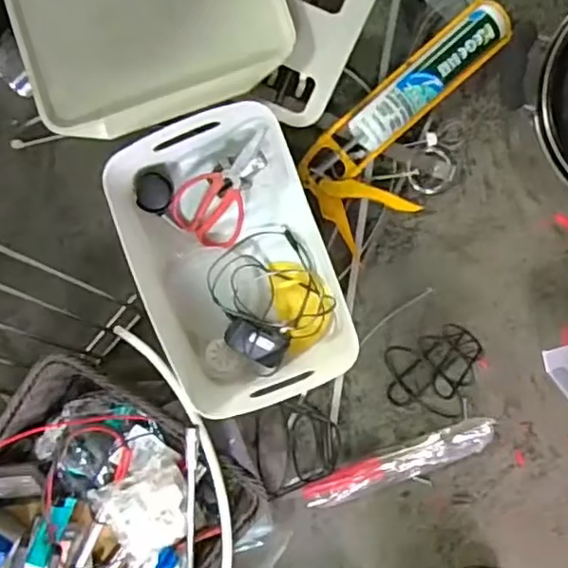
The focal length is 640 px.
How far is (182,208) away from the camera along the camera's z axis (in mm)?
759

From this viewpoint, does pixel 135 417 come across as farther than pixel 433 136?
No

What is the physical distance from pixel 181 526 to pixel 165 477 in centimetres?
5.8

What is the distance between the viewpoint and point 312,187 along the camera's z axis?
769mm

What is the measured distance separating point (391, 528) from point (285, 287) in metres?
0.333

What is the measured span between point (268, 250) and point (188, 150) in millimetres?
154

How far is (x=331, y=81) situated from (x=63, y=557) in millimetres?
608

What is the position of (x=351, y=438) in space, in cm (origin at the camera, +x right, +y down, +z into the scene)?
(8.5, 19.4, 79.9)

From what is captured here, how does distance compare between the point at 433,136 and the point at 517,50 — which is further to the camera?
the point at 433,136

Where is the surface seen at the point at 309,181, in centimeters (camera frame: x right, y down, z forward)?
(3.0, -12.3, 77.1)

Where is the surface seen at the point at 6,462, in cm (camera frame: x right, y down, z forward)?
(-30.4, 19.5, 69.4)

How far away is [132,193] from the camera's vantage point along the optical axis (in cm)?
72.7

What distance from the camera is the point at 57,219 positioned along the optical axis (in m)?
0.790

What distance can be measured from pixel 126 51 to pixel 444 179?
0.405m

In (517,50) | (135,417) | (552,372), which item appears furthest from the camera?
(552,372)

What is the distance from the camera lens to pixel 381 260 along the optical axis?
799mm

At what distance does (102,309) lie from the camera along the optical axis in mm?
804

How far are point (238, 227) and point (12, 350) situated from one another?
0.339 m

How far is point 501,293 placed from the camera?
803mm

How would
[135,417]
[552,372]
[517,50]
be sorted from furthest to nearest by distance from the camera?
[552,372], [135,417], [517,50]

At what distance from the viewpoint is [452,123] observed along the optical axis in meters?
0.791

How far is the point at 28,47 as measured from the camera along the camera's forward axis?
71.9 cm
